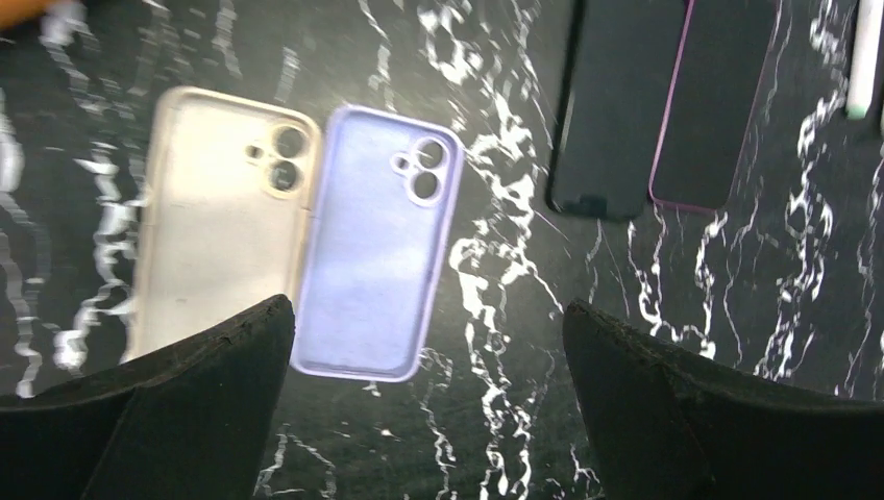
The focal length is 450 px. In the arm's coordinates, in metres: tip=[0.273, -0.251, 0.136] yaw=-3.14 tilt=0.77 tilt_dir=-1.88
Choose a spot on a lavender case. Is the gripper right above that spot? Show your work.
Lavender case: at (370, 241)
Spot straight below the gripper: (370, 255)
Offset right in the picture ≈ 0.000 m
Offset up in the picture ≈ 0.008 m
Picture right, in the arm's axes = (cos(yaw), sin(yaw)) = (cos(-3.14), sin(-3.14)) = (-1.000, -0.002)
Picture up, in the arm's axes = (-sin(yaw), cos(yaw)) = (0.002, -1.000)
Move = offset right × picture right + offset up × picture up = 0.000 × (-1.000, -0.002) + 0.008 × (0.002, -1.000) = (0.000, -0.008) m
Goal = tip + move = (0.273, -0.251) + (0.000, -0.008) = (0.273, -0.259) m
Length of the move = √(0.000² + (-0.008)²) = 0.008 m
Lined up (within 0.02 m)? 0.008 < 0.02, so yes
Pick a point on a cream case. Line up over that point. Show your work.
Cream case: at (218, 218)
Spot straight below the gripper: (370, 255)
Offset right in the picture ≈ -0.079 m
Offset up in the picture ≈ 0.023 m
Picture right, in the arm's axes = (cos(yaw), sin(yaw)) = (cos(-3.14), sin(-3.14)) = (-1.000, -0.002)
Picture up, in the arm's axes = (-sin(yaw), cos(yaw)) = (0.002, -1.000)
Move = offset right × picture right + offset up × picture up = -0.079 × (-1.000, -0.002) + 0.023 × (0.002, -1.000) = (0.079, -0.023) m
Goal = tip + move = (0.273, -0.251) + (0.079, -0.023) = (0.352, -0.274) m
Length of the move = √(0.079² + (-0.023)²) = 0.082 m
Lined up before moving (within 0.02 m)? 0.082 ≥ 0.02, so no
